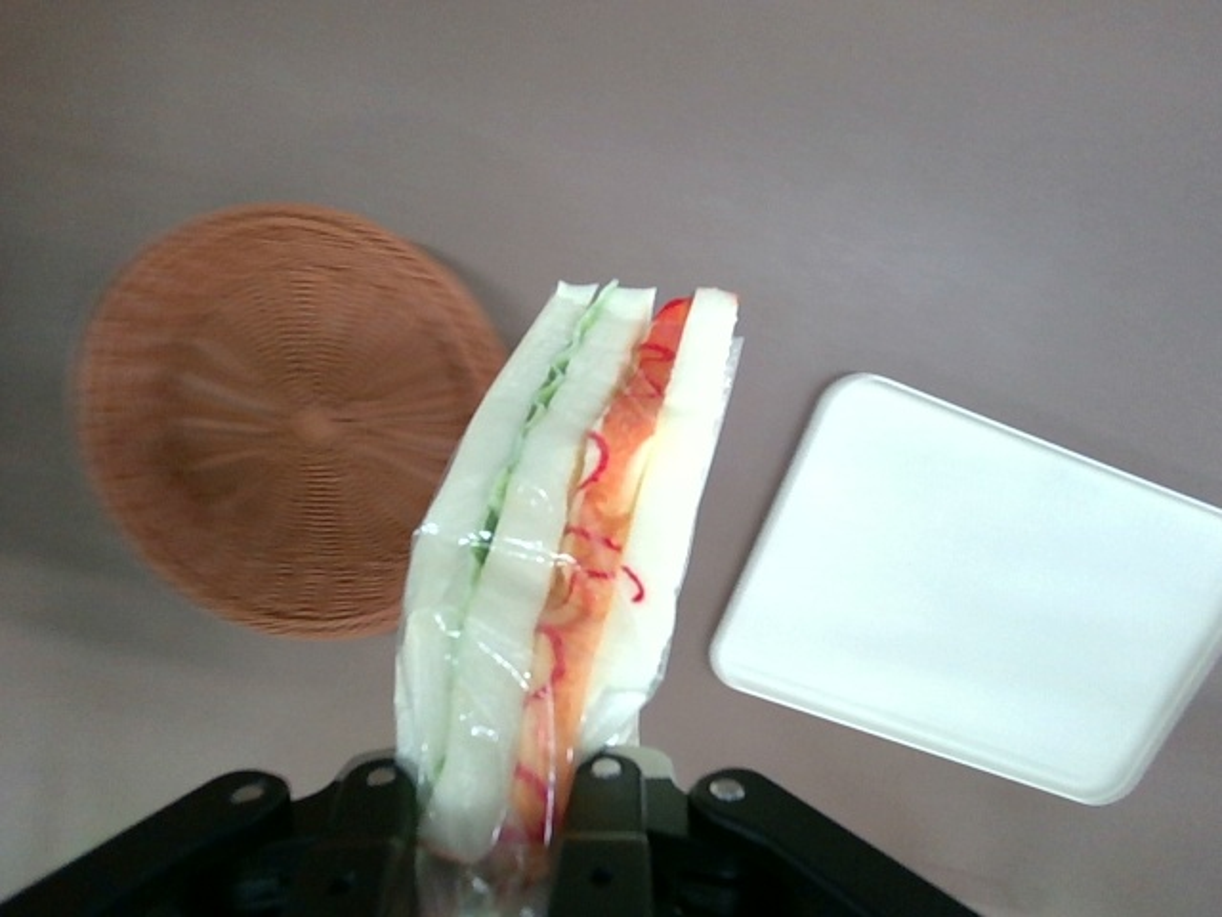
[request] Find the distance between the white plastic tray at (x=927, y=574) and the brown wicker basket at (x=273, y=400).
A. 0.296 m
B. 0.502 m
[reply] B. 0.502 m
